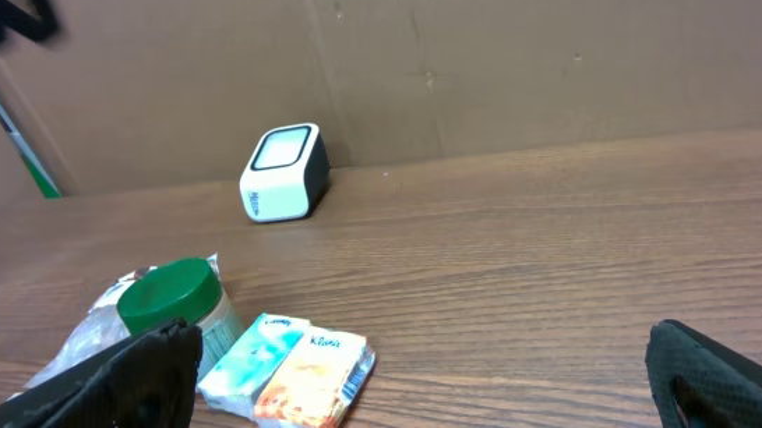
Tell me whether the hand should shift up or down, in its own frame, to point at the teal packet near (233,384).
In the tool frame, the vertical direction toward the teal packet near (233,384) is down.
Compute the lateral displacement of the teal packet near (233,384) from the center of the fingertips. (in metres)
Roughly 0.138 metres to the left for the teal packet near (233,384).
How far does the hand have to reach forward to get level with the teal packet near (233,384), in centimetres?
Estimated 14.8 centimetres.
